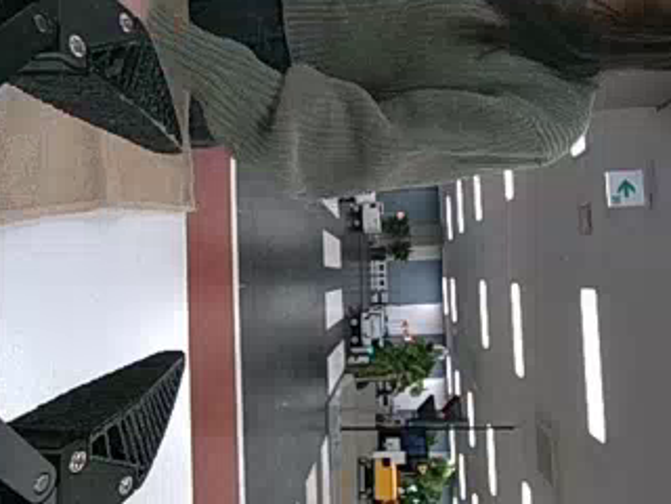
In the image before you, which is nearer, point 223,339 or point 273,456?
point 223,339

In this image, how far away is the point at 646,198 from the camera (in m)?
2.734

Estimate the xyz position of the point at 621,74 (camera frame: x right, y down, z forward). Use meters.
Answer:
(1.433, -0.888, 2.193)

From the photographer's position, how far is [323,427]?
6015 millimetres

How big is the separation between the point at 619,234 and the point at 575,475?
98.67 inches

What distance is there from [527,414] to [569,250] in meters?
2.756

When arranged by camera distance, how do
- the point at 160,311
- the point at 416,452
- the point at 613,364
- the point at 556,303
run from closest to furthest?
the point at 160,311 < the point at 613,364 < the point at 556,303 < the point at 416,452

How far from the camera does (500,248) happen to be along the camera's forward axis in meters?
7.037

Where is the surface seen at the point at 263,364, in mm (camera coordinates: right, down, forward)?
(-570, 888, 3637)

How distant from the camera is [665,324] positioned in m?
2.672

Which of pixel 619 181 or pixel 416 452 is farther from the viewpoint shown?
pixel 416 452

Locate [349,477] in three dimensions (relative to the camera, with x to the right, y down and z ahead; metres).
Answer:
(0.232, 3.791, 7.634)

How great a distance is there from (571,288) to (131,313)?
4.470 meters

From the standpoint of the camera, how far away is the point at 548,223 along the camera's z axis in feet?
15.596

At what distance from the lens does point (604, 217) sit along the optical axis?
343.4 centimetres

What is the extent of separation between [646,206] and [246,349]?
2.861 m

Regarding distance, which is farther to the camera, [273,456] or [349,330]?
[349,330]

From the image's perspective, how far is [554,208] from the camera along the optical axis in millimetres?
4536

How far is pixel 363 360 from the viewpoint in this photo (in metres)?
9.337

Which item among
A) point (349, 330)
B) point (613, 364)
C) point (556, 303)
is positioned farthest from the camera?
point (349, 330)

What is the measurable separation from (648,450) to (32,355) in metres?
3.677

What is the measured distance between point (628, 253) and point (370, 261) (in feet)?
28.671

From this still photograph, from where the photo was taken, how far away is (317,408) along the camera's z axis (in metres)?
5.673
